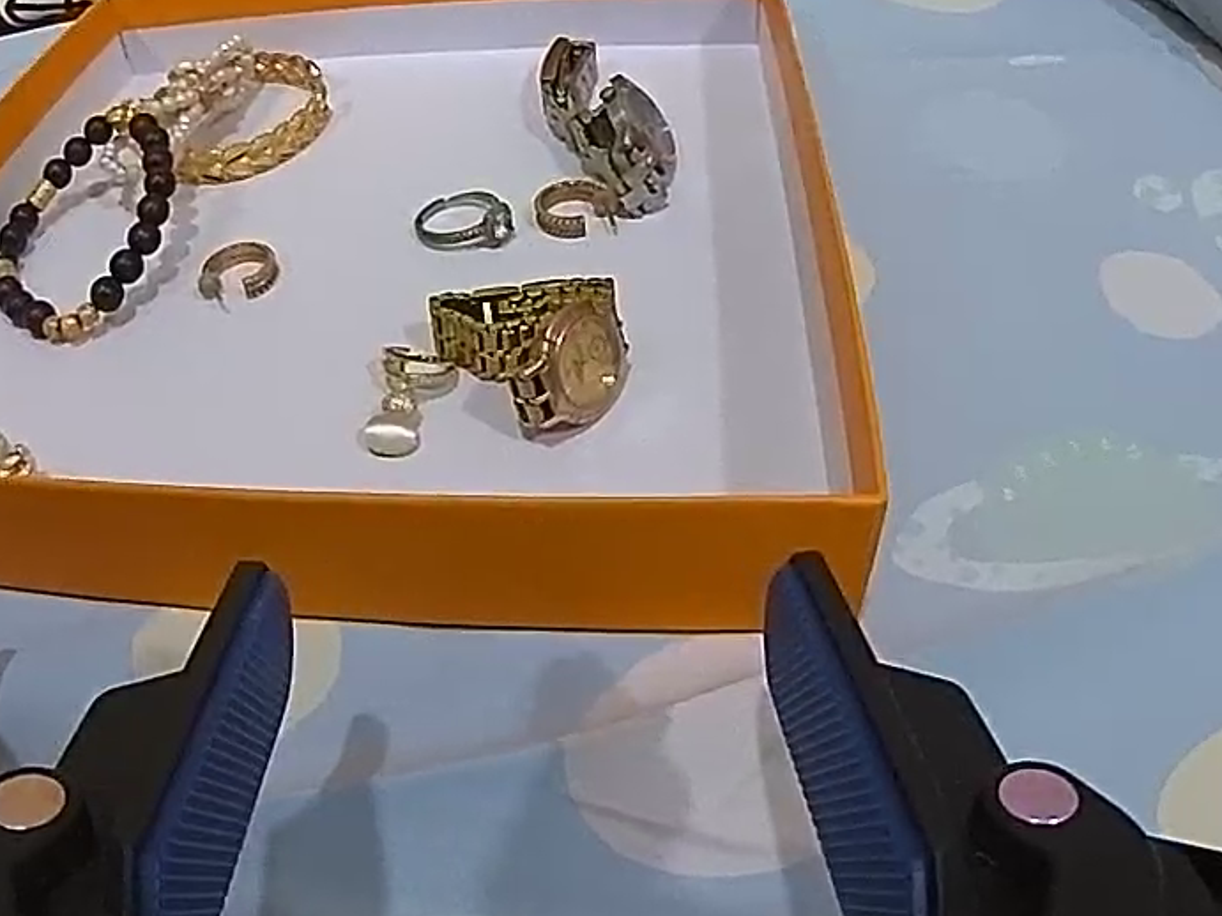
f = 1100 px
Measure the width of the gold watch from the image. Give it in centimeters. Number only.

3.4

